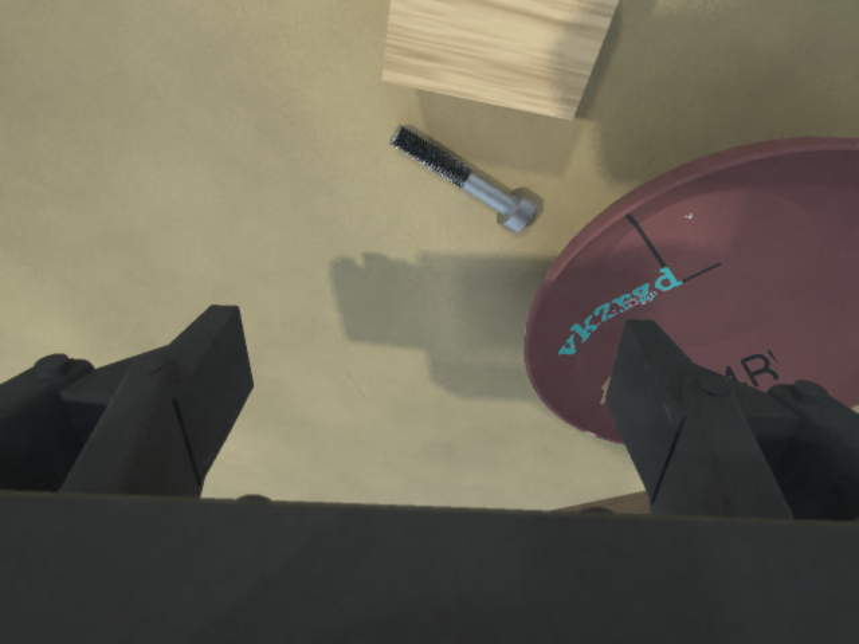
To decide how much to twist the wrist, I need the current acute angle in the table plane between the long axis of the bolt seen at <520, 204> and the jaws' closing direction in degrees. About 32 deg.
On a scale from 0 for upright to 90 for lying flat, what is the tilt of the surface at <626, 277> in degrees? About 90 deg.
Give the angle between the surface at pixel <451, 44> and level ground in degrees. About 0 deg.
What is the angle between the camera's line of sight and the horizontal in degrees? About 45 deg.
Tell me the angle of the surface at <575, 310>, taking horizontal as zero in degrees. About 33 deg.
